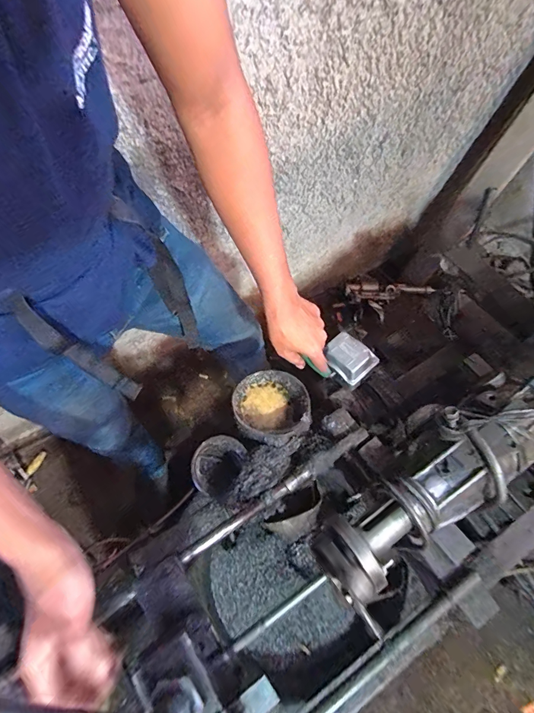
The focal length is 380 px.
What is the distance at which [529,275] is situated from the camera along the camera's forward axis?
1483 mm

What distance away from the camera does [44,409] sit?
1.846 feet

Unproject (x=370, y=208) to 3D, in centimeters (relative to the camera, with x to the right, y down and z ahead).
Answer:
(34.6, -49.4, 125.9)

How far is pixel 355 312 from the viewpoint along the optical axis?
1.41 m

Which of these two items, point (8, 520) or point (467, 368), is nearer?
point (8, 520)

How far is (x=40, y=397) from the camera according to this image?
1.731 feet

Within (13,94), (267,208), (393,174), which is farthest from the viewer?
(393,174)

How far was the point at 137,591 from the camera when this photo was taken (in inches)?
16.63

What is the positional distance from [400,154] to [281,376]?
89.0cm

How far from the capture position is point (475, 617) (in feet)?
1.43

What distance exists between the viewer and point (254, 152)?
37.8cm

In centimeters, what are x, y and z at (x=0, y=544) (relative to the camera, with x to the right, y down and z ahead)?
(-22.6, 15.9, 31.9)

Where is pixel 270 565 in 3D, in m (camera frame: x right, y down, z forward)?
(0.010, 0.531, 0.957)

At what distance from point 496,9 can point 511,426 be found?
1.05 m

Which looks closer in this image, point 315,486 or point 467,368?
point 467,368

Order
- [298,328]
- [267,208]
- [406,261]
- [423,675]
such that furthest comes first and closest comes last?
1. [406,261]
2. [423,675]
3. [298,328]
4. [267,208]

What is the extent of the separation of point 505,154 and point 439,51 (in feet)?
1.20

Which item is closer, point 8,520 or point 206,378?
point 8,520

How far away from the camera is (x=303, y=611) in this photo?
886mm

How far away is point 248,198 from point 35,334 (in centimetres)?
26.2

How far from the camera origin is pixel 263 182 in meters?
0.40

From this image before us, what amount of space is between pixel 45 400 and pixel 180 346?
79.6 centimetres

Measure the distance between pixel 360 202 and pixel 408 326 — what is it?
0.49m
